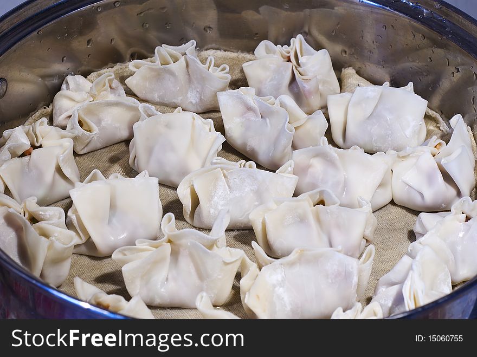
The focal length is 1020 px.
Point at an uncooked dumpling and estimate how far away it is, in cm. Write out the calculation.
Position in the image: (312, 224)
Opposite edges: (251, 223), (376, 224)
Apparent size = √((376 - 251)² + (224 - 223)²) = 125 px
Physical size ≈ 5.8 cm
Depth = focal length × physical size / apparent size = 1020 × 5.8 / 125 = 47.3 cm
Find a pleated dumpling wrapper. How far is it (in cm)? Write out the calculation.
Position in the image: (181, 265)
Opposite edges: (123, 273), (245, 256)
Apparent size = √((245 - 123)² + (273 - 256)²) = 123 px
Physical size ≈ 5.5 cm
Depth = focal length × physical size / apparent size = 1020 × 5.5 / 123 = 45.6 cm
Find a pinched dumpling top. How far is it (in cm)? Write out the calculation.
Position in the image: (179, 79)
Opposite edges: (129, 67), (227, 84)
Apparent size = √((227 - 129)² + (84 - 67)²) = 99 px
Physical size ≈ 5.5 cm
Depth = focal length × physical size / apparent size = 1020 × 5.5 / 99 = 56.7 cm
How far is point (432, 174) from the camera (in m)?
0.50
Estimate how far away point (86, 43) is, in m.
0.56
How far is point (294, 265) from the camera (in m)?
0.44
